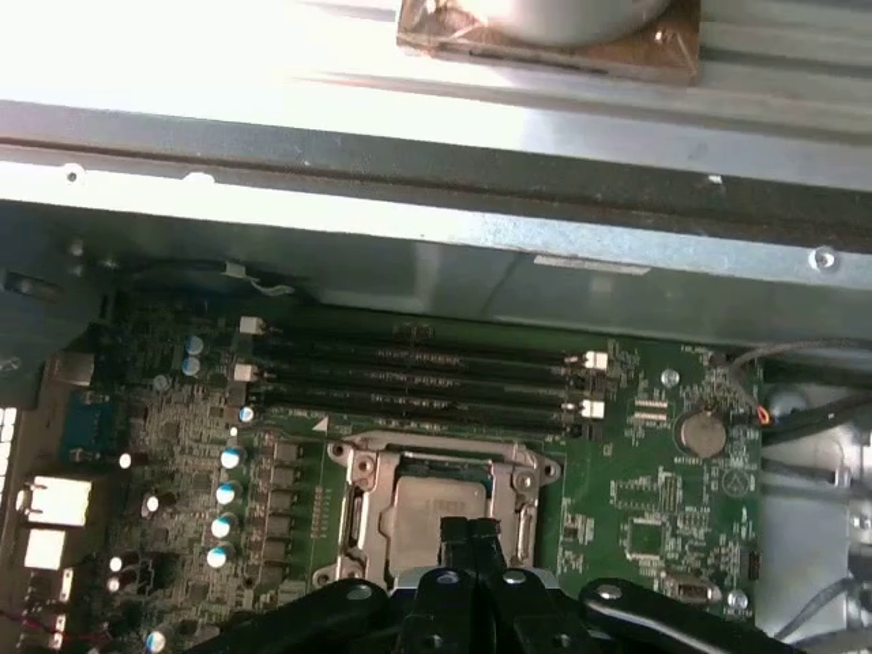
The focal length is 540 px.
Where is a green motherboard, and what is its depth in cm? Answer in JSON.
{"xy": [631, 439], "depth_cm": 24.2}
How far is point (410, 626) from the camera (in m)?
0.093
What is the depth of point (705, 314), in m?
0.191
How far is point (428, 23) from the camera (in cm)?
27.9
